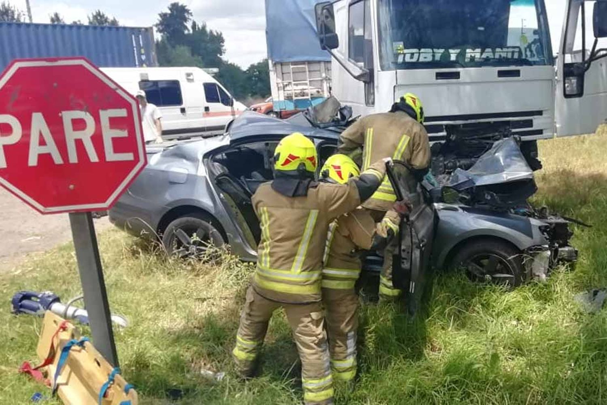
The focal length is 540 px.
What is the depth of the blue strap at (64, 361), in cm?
271.1
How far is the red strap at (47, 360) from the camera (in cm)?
304.0
